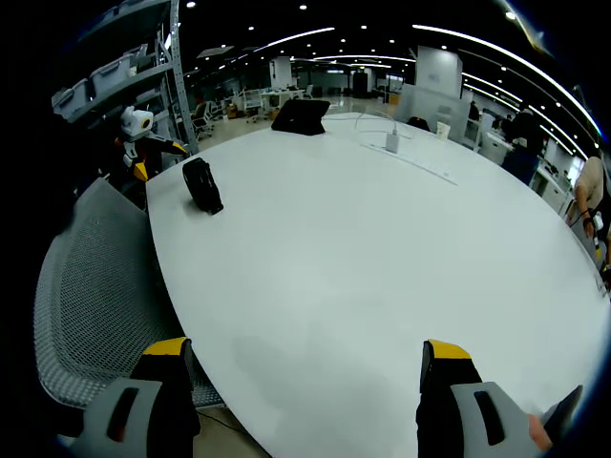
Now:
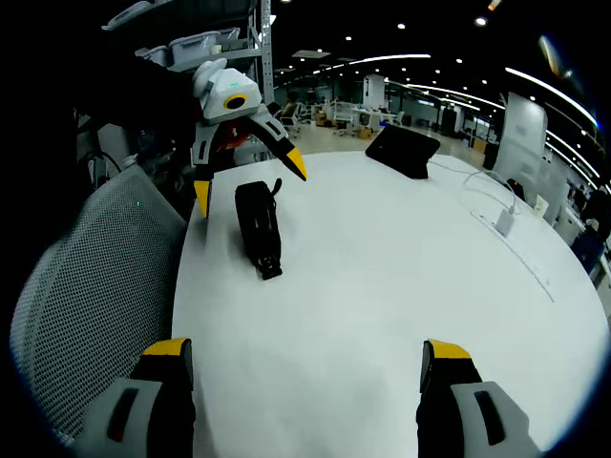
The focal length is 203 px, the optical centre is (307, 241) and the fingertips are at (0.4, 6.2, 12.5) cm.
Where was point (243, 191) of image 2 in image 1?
[189, 165]
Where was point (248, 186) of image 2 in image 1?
[191, 162]
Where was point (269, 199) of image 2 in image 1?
[208, 166]
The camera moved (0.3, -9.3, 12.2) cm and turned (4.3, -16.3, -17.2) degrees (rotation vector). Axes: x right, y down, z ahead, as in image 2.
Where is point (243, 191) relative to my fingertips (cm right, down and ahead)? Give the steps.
Match in image 1: (189, 165)
Lens distortion: too large to triangulate
Depth by eye ≈ 24.2 cm
Right of the camera ≈ -8.0 cm
Down from the camera ≈ -6.3 cm
From the fingertips = (right, down, depth) − fingertips = (-8.0, -6.3, 24.2) − (0.4, 6.2, 12.5) = (-8.4, -12.5, 11.7) cm
Between the fingers? no
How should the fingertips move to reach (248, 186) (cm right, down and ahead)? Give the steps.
Match in image 1: (191, 162)
Lens distortion: too large to triangulate
Depth by eye ≈ 24.9 cm
Right of the camera ≈ -7.6 cm
Down from the camera ≈ -7.1 cm
From the fingertips = (right, down, depth) − fingertips = (-7.6, -7.1, 24.9) − (0.4, 6.2, 12.5) = (-8.0, -13.3, 12.4) cm
Between the fingers? no
